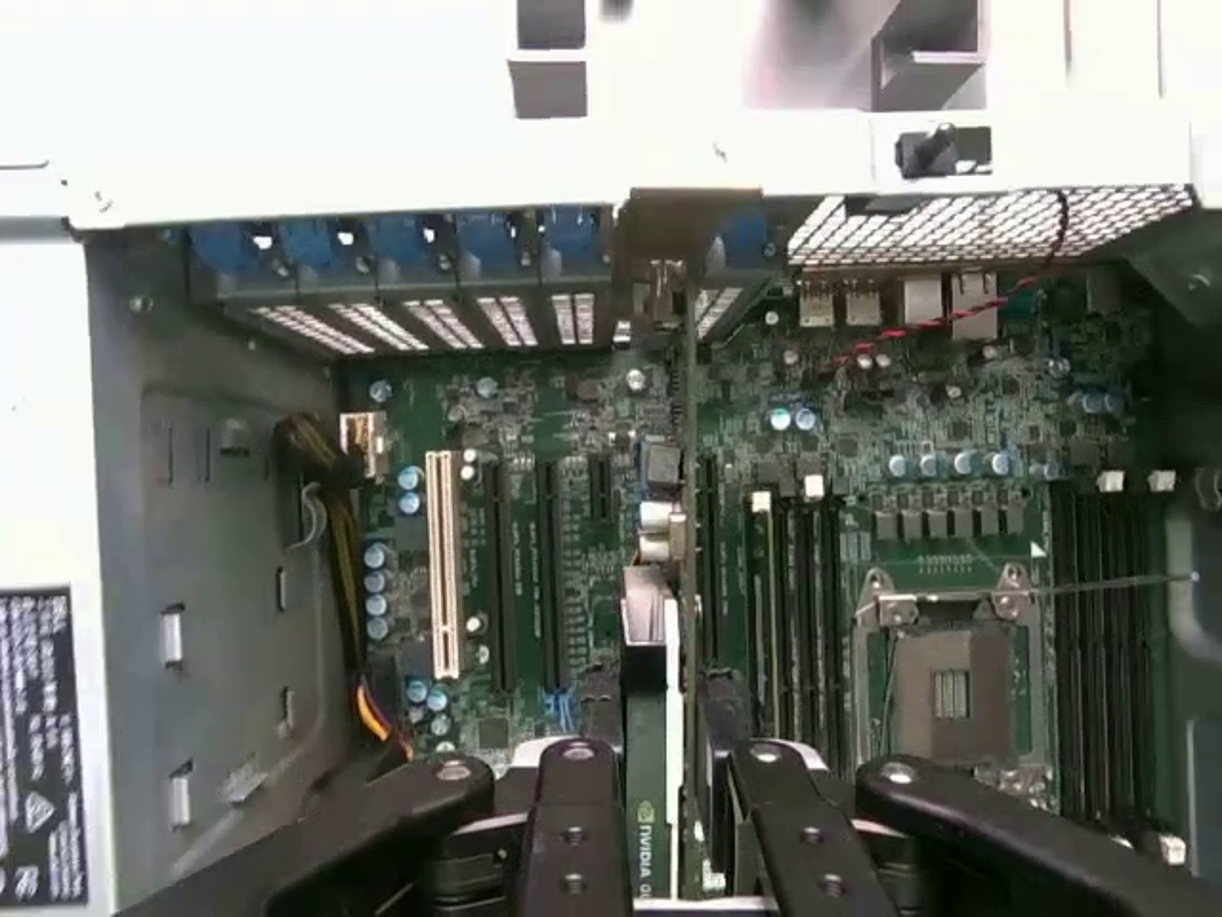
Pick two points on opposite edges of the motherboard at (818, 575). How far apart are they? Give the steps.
Real size: about 31.8 cm
Edges: (371, 657), (1158, 514)
Size in pixels = sqrt((1158 - 371)^2 + (657 - 514)^2) = 800 px
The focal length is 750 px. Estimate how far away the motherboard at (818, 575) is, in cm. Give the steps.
Depth = focal length * real size / size in pixels = 750 * 31.8 / 800 = 29.8 cm
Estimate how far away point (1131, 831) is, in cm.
29.1
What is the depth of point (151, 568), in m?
0.171
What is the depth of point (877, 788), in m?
0.097
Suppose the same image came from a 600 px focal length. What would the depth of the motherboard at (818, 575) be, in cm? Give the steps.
Depth = focal length * real size / size in pixels = 600 * 31.8 / 800 = 23.9 cm
